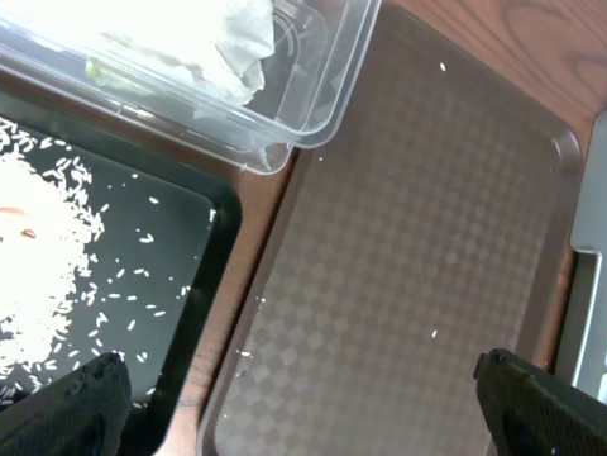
Quick one: depth of point (573, 157)?
Options: 0.438 meters | 0.757 meters | 0.254 meters
=> 0.438 meters
i need the depth for point (301, 364)
Options: 0.323 meters | 0.558 meters | 1.660 meters | 0.962 meters
=> 0.323 meters
Compute the depth of point (51, 98) in camera coordinates.
Options: 0.254 meters | 0.456 meters
=> 0.254 meters
Roughly how much farther back than point (105, 50) is point (335, 278)?
Options: 0.048 meters | 0.135 meters | 0.028 meters | 0.080 meters
=> 0.135 meters
How far away from the viewer does point (267, 107) sit?
Options: 0.183 meters | 0.308 meters
=> 0.308 meters
What's the distance from my viewpoint to point (359, 412)?
Options: 0.191 meters | 0.344 meters | 0.619 meters | 1.115 meters
=> 0.344 meters
